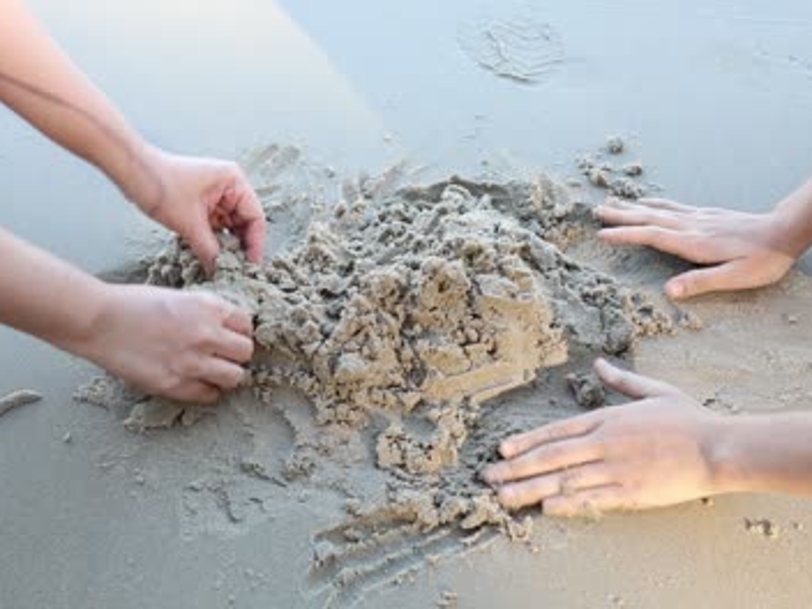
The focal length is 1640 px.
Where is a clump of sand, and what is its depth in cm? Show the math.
Position in the image: (420, 328)
Edge pixels: (84, 393), (642, 296)
Apparent span = sqrt((642 - 84)**2 + (393 - 296)**2) = 566 px
Actual span ~ 41.0 cm
Depth = focal length * actual span / apparent span = 1640 * 41.0 / 566 = 118.8 cm
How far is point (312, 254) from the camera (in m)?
1.25
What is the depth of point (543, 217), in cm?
133.4
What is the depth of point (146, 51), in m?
1.55
